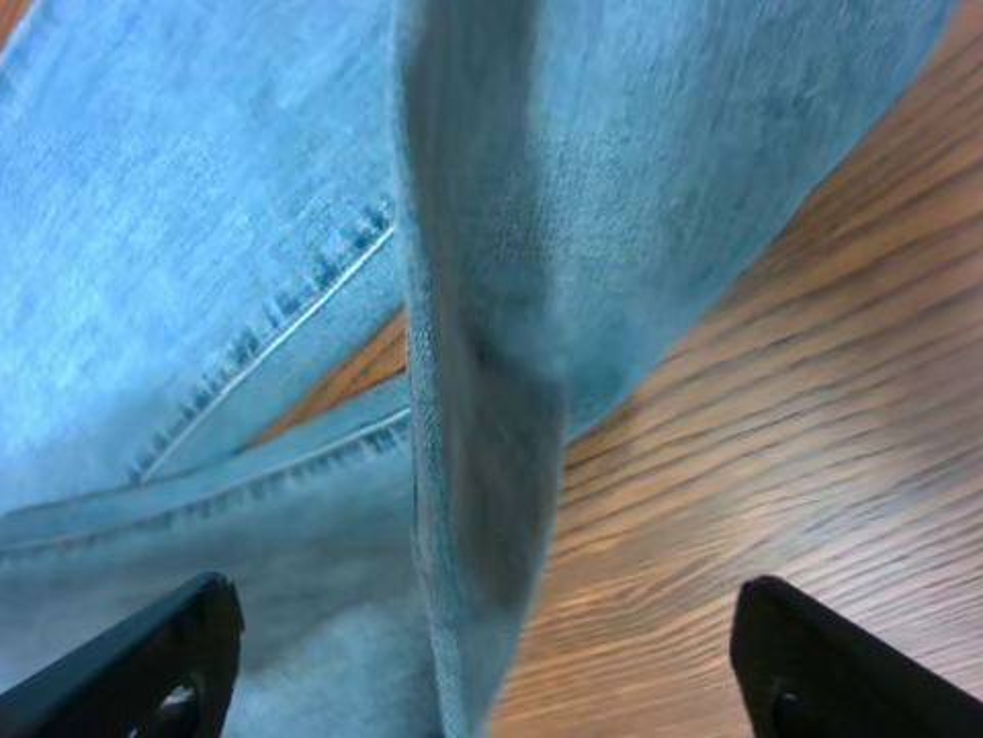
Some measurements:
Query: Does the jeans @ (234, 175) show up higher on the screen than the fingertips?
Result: Yes.
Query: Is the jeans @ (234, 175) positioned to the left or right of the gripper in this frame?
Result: Left.
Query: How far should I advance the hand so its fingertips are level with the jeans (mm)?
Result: 163 millimeters.
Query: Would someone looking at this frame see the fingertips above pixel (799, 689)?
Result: Yes.
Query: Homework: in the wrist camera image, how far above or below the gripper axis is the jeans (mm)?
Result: Up: 36 millimeters.
